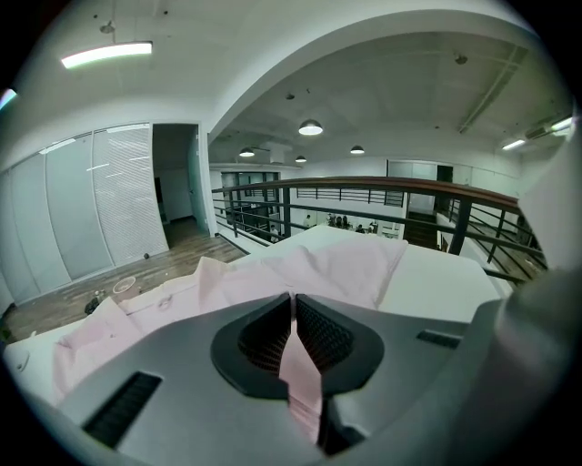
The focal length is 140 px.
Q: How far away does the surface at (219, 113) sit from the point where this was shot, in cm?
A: 165.0 cm.
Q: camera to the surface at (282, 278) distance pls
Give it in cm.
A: 29.1 cm.
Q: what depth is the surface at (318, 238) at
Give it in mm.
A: 529 mm.
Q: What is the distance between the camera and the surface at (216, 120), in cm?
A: 175.4 cm.
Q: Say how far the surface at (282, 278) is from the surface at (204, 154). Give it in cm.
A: 299.4 cm.
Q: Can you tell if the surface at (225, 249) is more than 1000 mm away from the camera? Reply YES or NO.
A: YES.
